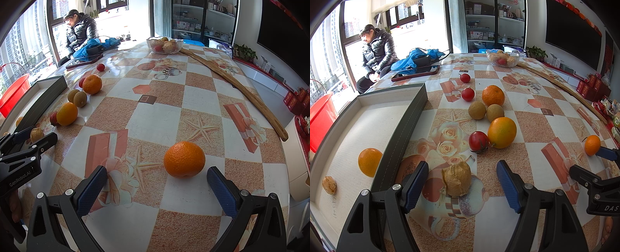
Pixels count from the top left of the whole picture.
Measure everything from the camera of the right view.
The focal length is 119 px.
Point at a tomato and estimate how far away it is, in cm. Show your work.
Pixel: (478, 141)
Endpoints: (475, 131), (481, 152)
Apparent size = √((481 − 475)² + (152 − 131)²) = 22 px
Real size ≈ 2.3 cm
Depth = focal length × real size ÷ apparent size = 119 × 2.3 ÷ 22 = 12.4 cm
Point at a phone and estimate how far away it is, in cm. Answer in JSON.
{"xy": [415, 73], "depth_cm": 31.9}
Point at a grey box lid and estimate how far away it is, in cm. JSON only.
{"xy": [403, 128], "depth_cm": 13.3}
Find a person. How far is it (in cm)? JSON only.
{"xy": [376, 54], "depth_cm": 81.8}
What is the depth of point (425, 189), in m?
0.106
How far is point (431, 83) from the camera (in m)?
0.269
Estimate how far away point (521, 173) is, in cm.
11.1
